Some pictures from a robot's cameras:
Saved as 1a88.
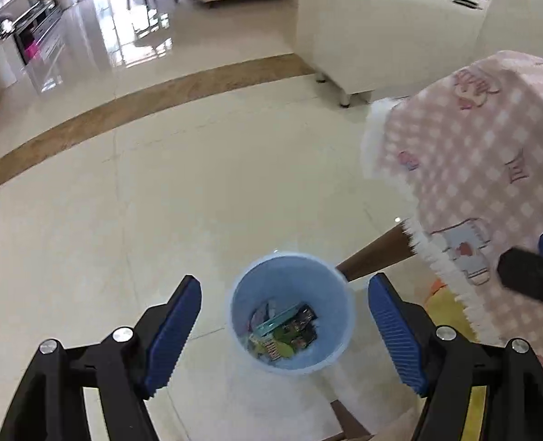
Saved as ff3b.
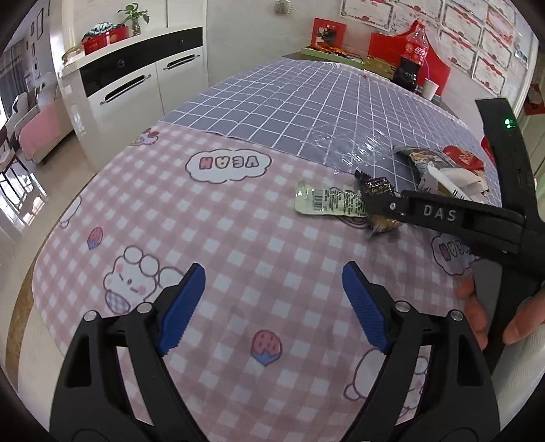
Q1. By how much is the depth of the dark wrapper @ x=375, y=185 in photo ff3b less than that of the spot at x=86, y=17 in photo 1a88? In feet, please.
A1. 6.6 feet

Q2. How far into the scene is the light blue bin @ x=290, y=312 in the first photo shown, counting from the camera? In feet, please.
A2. 2.4 feet

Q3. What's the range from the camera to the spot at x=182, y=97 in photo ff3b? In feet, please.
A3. 3.6 feet

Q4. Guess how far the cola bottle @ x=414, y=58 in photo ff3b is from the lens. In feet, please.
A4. 1.8 feet

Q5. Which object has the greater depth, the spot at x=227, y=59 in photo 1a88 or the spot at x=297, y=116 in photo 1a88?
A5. The spot at x=227, y=59 in photo 1a88

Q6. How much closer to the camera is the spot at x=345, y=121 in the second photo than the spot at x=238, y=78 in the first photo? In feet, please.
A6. 3.2 feet

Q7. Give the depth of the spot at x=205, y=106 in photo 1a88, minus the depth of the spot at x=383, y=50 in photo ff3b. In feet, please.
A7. 1.7 feet

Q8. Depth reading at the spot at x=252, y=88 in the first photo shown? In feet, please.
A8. 4.1 feet

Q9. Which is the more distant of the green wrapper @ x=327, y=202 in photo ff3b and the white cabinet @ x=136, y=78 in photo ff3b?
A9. The white cabinet

